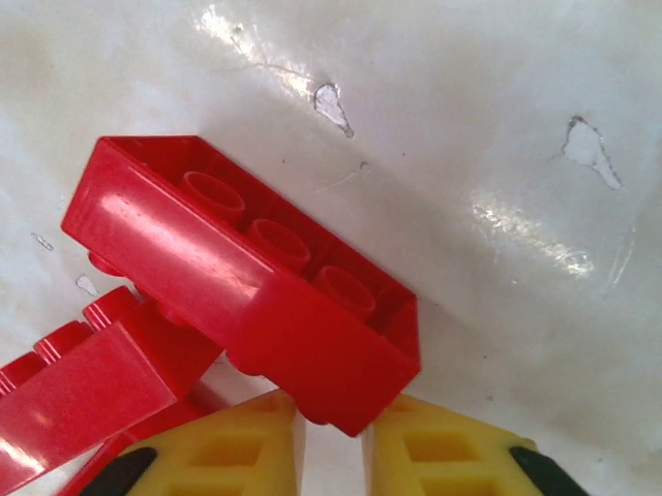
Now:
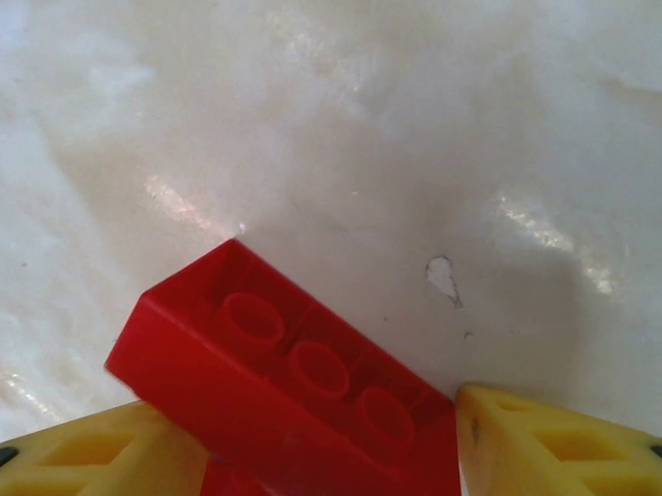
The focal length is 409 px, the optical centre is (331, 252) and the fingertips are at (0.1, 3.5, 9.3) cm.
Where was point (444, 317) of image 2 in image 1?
[337, 150]
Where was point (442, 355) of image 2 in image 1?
[342, 192]
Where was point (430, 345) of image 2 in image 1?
[329, 182]
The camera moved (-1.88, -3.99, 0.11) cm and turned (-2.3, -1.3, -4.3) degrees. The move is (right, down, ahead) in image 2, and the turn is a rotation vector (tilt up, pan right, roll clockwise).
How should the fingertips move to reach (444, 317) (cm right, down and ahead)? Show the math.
Same point in image 1: (337, 150)
Lens distortion: small
Without the rotation = (337, 150) rotated by (2.3, 1.3, 4.3) degrees = (355, 133)
Shift in y = 133 - 317 = -184 px
Pixels from centre = 133 - 252 = -119 px
Depth = (focal length * move down - pixels from centre * move ahead) / shift = (409 * (-3.99) - (-119) * 0.11) / (-184) = (-1631.91 - (-13.09)) / (-184) = -1618.82 / (-184) = 8.8 cm
Right of the camera = (x - centre x) * depth / focal length = (444 - 331) * 8.8 / 409 = 2.4 cm
Down from the camera = (y - centre y) * depth / focal length = (317 - 252) * 8.8 / 409 = 1.4 cm
Offset = (right, down, depth) - fingertips = (2.4, 1.4, 8.8) - (0.1, 3.5, 9.3) = (2.3, -2.1, -0.5) cm
Between the fingers? no
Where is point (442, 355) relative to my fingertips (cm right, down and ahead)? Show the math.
Same point in image 1: (342, 192)
Lens distortion: small
Without the rotation = (342, 192) rotated by (2.3, 1.3, 4.3) degrees = (357, 176)
Shift in y = 176 - 355 = -179 px
Pixels from centre = 176 - 252 = -76 px
Depth = (focal length * move down - pixels from centre * move ahead) / shift = (409 * (-3.99) - (-76) * 0.11) / (-179) = (-1631.91 - (-8.36)) / (-179) = -1623.55 / (-179) = 9.1 cm
Right of the camera = (x - centre x) * depth / focal length = (442 - 331) * 9.1 / 409 = 2.5 cm
Down from the camera = (y - centre y) * depth / focal length = (355 - 252) * 9.1 / 409 = 2.3 cm
Offset = (right, down, depth) - fingertips = (2.5, 2.3, 9.1) - (0.1, 3.5, 9.3) = (2.4, -1.2, -0.2) cm
Between the fingers? maybe
